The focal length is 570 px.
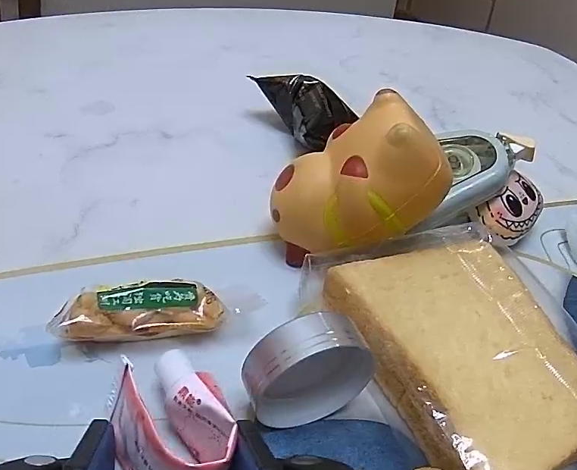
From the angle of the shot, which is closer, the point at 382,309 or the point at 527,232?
the point at 382,309

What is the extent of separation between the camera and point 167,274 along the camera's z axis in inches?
8.62

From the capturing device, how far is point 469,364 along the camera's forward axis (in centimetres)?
18.2

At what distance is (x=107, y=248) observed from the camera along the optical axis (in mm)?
224

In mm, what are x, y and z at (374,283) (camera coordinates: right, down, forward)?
(31, 17, 203)

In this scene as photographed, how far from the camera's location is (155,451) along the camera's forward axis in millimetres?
128

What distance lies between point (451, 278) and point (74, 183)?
0.17 meters

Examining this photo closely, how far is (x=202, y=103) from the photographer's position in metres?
0.33

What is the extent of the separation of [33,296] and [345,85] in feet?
0.88

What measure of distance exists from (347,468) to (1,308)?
151 millimetres

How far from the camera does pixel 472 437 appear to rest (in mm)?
160

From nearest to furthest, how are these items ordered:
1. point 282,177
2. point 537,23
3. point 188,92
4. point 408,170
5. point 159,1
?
1. point 408,170
2. point 282,177
3. point 188,92
4. point 159,1
5. point 537,23

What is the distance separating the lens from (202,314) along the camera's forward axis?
191mm

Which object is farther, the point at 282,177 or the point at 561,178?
the point at 561,178

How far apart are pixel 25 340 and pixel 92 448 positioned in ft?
0.28

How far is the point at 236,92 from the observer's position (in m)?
0.35

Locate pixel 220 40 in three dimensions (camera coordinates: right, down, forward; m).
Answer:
(-0.047, -0.151, 0.419)

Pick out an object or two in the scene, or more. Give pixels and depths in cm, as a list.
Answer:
- curled pink packet (149,455): 13.0 cm
- biscuit pack (138,312): 18.2 cm
- small pink tube (193,407): 14.0 cm
- silver tin (307,378): 16.1 cm
- yellow toy (365,181): 20.4 cm
